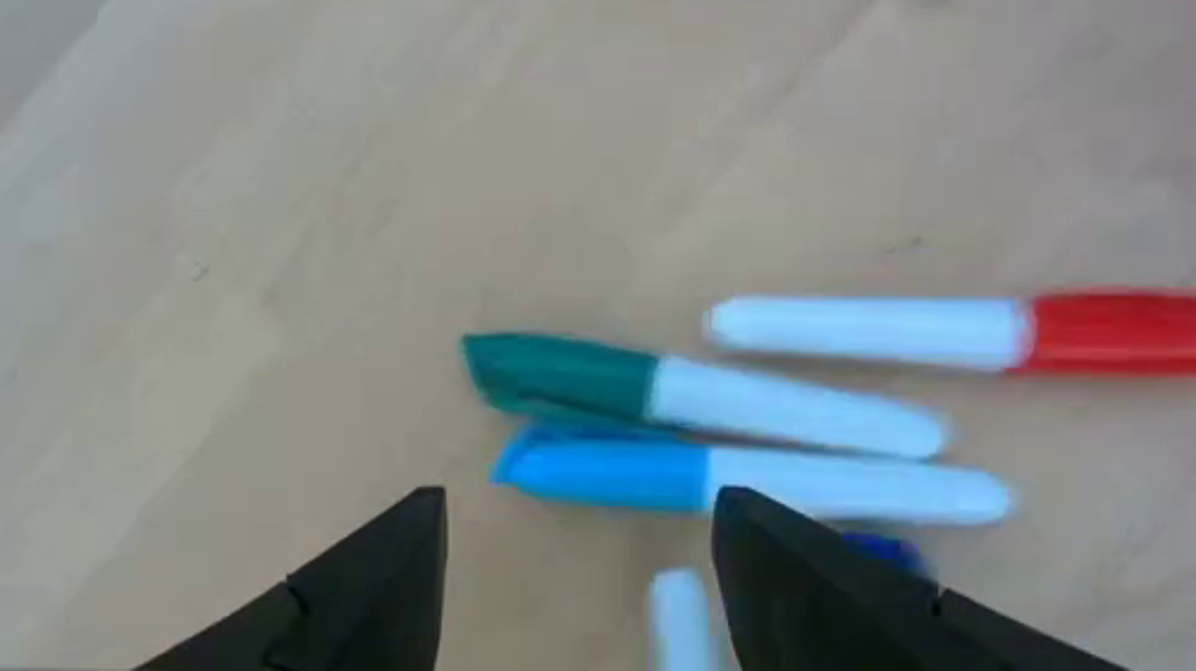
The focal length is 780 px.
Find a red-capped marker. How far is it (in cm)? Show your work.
Pixel: (1077, 330)
Edge pixels: (973, 299), (973, 368)
Size in the image = 368 − 299 = 69 px
Real size ≈ 1.2 cm
Distance from the camera = focal length × real size ÷ size in the image = 780 × 1.2 ÷ 69 = 13.6 cm
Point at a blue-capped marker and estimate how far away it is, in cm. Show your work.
Pixel: (600, 469)
Edge pixels: (499, 459), (1010, 506)
Size in the image = √((1010 − 499)² + (506 − 459)²) = 513 px
Real size ≈ 9.0 cm
Distance from the camera = focal length × real size ÷ size in the image = 780 × 9.0 ÷ 513 = 13.7 cm
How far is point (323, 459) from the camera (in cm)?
16.3
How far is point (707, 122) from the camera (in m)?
0.15
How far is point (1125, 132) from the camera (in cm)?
14.0
